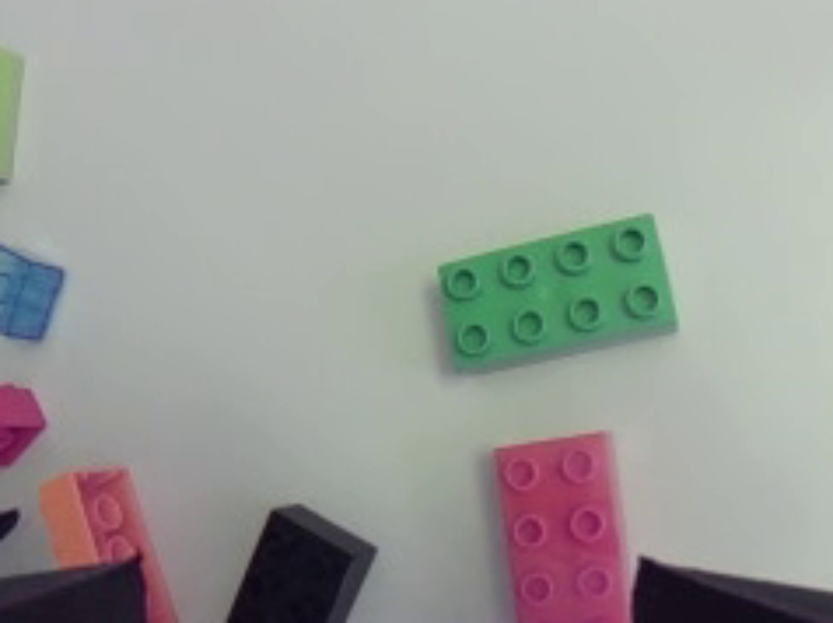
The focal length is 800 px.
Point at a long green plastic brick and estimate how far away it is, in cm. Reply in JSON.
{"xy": [558, 295], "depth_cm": 21.3}
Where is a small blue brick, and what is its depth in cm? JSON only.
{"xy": [15, 292], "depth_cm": 28.7}
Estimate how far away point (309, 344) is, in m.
0.260
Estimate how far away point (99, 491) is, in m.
0.272
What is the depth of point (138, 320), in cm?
28.7
